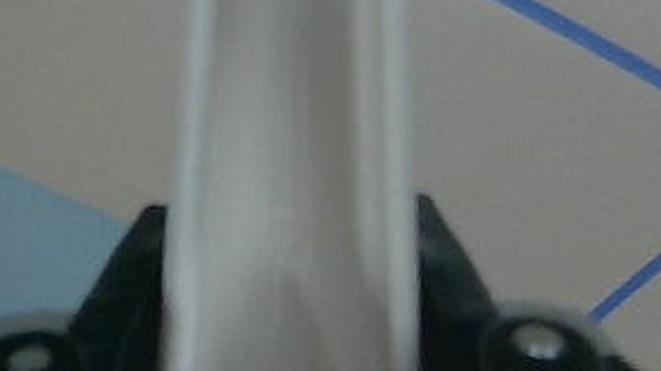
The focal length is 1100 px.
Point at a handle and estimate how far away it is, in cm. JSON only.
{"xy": [291, 336], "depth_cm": 13.2}
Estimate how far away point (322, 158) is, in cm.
14.3
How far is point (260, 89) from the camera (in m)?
0.15
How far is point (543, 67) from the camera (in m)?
0.53
